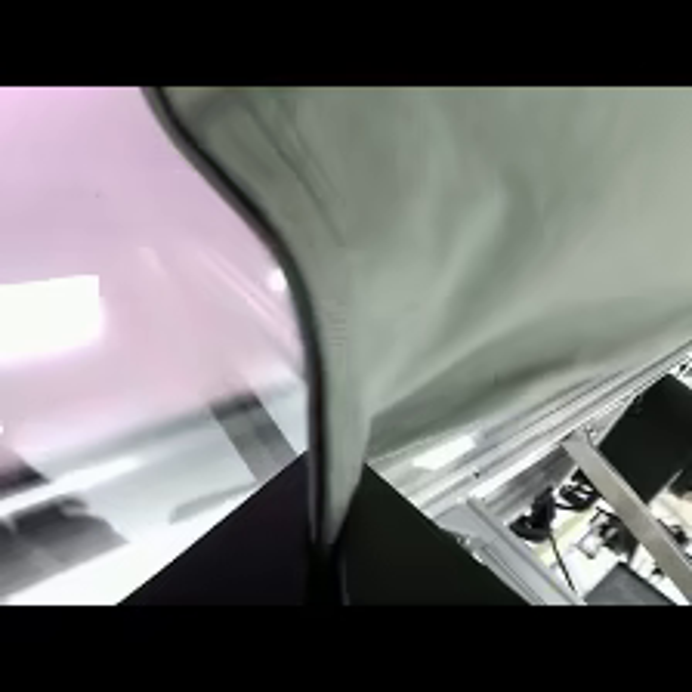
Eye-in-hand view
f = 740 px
How far into the scene is the point at (112, 378), counting from the camera (m)? Reply in plain English.
I'd say 0.232m.

Need the farther of the point at (131, 236) and the point at (106, 434) from the camera. Reply in plain English.
The point at (106, 434) lies farther out.

From where this photo was taken, how far away is the point at (109, 409) (m)? Reply in plain English.
Estimated at 0.242m.

Q: distance between the point at (109, 409) and the point at (60, 461) (m)? Reply in plain English.
Roughly 0.024m.

For the point at (20, 378) and the point at (149, 464), which is farther from the camera? Reply in plain English.
The point at (149, 464), it's more distant.

Please estimate how far the point at (20, 378) lies from the point at (112, 378). Answer in m. Reply in plain English.
Straight line: 0.031m.

Need depth of the point at (60, 461) from the camera. Answer in m. Reply in plain English.
Its depth is about 0.244m.

how far is it the point at (131, 236) to the point at (106, 434)
Answer in m. Reply in plain English.
Around 0.081m.

